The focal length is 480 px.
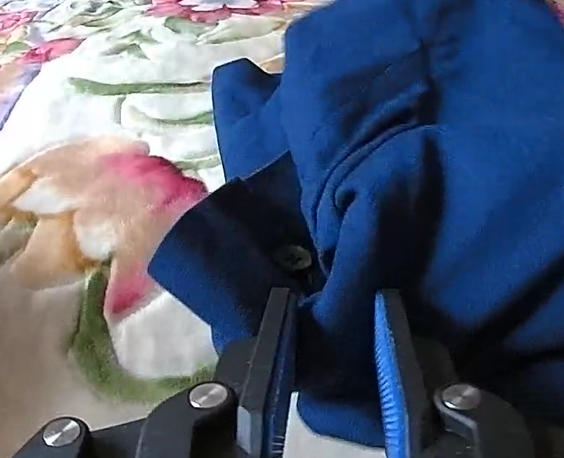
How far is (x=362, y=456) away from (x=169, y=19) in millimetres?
498

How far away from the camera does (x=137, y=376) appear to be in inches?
7.50

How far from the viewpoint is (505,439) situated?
0.211ft

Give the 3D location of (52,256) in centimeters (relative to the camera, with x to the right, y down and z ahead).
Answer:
(-12.1, 1.6, 23.6)

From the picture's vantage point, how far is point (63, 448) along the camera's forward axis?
0.222 ft

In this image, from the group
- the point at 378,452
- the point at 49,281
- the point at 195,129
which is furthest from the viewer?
the point at 195,129

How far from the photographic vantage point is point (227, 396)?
0.262 feet

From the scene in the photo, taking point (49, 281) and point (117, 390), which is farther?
point (49, 281)

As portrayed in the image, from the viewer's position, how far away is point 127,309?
216 mm

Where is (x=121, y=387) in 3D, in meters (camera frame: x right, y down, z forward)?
(-0.067, 0.065, 0.185)

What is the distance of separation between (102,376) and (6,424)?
49 mm

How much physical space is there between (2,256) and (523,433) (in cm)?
25.4

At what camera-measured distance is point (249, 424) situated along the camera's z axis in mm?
76

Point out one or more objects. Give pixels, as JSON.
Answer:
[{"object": "blue garment", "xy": [505, 194]}]

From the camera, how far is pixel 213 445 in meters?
0.073

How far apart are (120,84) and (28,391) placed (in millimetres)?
281

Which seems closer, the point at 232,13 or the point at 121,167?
the point at 121,167

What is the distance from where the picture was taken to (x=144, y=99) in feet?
1.189
